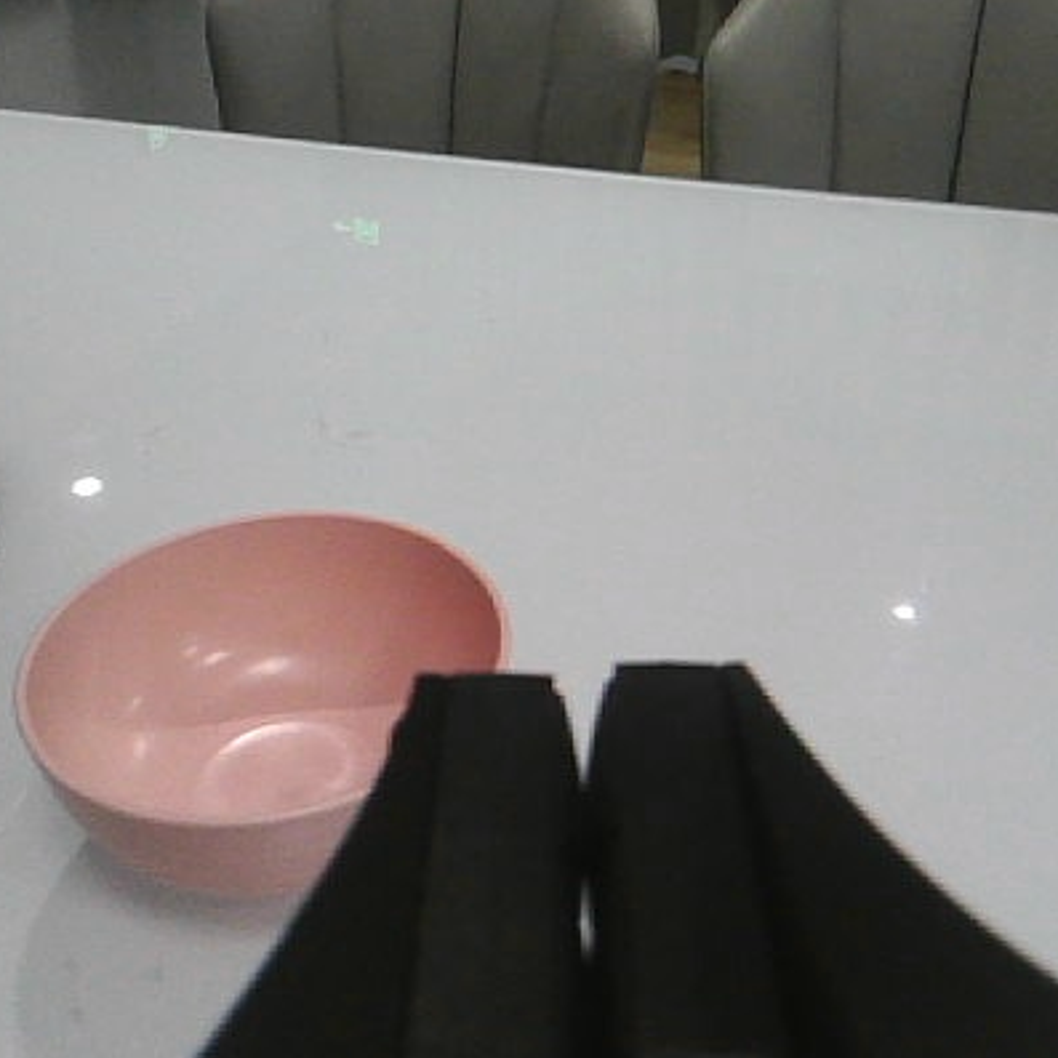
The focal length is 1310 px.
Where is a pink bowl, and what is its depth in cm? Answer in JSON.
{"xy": [214, 699], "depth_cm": 39.9}
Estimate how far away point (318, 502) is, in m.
0.538
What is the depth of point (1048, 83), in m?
1.196
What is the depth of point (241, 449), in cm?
57.4
